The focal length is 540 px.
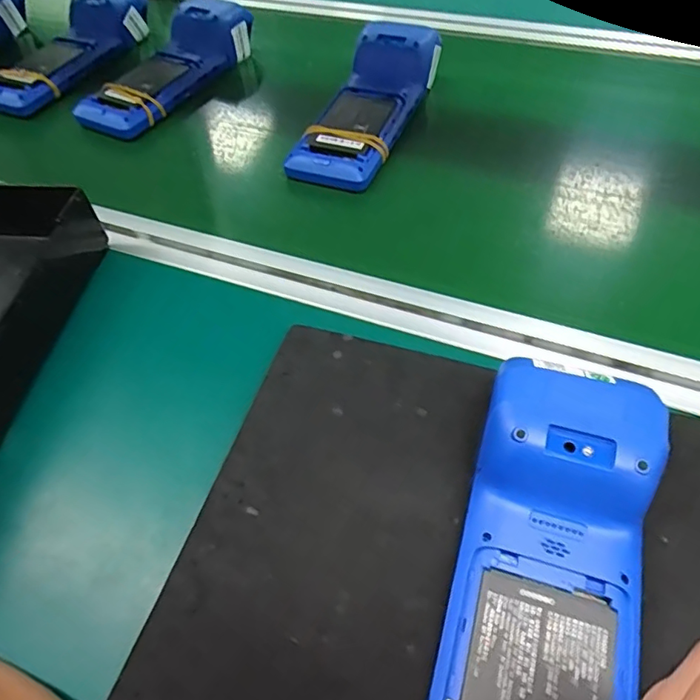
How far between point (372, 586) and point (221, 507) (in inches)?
3.58

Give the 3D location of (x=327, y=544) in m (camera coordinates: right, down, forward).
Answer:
(-0.012, 0.098, 0.272)

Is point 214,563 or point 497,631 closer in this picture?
point 497,631

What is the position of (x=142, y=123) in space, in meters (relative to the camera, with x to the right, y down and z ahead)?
(-0.210, -0.229, 0.539)

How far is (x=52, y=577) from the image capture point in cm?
28.8

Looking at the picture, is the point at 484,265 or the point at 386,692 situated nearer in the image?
the point at 386,692

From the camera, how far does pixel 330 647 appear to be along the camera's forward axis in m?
0.251

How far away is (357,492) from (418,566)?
0.048 m

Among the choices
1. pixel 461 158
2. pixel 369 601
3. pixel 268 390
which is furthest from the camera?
pixel 461 158

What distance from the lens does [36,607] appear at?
28.1cm

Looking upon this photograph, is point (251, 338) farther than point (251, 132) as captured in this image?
No

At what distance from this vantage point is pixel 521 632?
9.16 inches

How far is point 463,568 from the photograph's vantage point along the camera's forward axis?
0.253 meters

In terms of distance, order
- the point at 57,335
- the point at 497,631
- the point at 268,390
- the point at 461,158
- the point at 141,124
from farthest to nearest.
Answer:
the point at 461,158
the point at 141,124
the point at 57,335
the point at 268,390
the point at 497,631

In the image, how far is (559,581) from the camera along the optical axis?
0.242m

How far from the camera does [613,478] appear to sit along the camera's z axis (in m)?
0.243

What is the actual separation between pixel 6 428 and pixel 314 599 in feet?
0.744

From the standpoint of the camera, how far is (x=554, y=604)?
0.238 metres

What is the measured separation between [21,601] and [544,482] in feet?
0.905

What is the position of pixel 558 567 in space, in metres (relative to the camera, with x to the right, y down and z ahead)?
(0.095, 0.099, 0.245)

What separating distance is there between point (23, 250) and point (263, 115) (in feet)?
0.901

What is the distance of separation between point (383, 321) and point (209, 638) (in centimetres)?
22.1

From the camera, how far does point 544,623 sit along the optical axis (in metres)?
0.234
